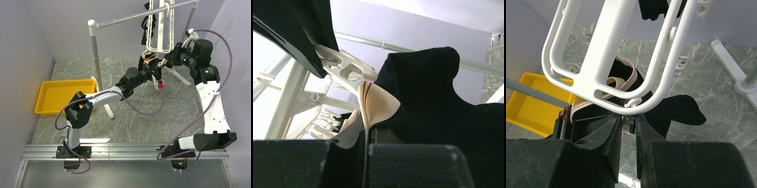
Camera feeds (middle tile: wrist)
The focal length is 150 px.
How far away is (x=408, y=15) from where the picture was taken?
0.568 metres

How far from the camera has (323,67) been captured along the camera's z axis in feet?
0.378

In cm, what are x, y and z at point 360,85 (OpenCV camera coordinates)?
(-1.3, -0.7, 11.2)

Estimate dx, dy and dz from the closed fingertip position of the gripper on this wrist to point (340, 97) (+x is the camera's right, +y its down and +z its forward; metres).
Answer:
(-0.121, -0.007, 0.370)

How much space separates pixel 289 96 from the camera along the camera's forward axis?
0.417ft

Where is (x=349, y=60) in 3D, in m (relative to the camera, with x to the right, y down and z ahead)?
(-0.021, -0.026, 0.115)

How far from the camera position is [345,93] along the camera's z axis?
0.523 m

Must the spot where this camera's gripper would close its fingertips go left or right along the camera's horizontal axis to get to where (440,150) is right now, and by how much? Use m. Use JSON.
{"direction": "right", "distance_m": 0.019}

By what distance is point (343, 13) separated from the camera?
1.854 ft

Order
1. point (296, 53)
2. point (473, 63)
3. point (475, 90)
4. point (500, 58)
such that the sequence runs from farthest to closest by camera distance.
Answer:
point (475, 90) → point (500, 58) → point (473, 63) → point (296, 53)

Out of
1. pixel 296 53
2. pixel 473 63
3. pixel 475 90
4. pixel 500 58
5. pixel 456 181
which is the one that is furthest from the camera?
pixel 475 90

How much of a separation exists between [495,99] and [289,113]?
511 millimetres

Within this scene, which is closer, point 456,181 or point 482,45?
point 456,181

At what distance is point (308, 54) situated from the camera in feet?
0.336

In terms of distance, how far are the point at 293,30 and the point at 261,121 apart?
54.3 centimetres

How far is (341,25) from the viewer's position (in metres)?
0.560

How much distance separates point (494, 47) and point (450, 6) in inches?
8.26

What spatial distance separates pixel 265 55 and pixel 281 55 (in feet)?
0.967

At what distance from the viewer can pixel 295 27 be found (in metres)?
0.090

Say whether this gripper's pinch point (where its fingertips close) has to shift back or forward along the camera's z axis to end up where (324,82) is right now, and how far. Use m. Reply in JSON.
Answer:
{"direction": "forward", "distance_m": 0.367}

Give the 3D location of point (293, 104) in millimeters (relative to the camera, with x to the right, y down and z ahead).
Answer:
(-74, 9, 133)

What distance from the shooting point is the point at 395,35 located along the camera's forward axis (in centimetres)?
56.0

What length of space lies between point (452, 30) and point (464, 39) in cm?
5.5

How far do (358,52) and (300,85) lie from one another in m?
0.440

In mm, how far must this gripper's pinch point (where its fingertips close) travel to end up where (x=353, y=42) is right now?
459

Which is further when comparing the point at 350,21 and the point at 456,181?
the point at 350,21

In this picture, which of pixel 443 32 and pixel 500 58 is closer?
pixel 500 58
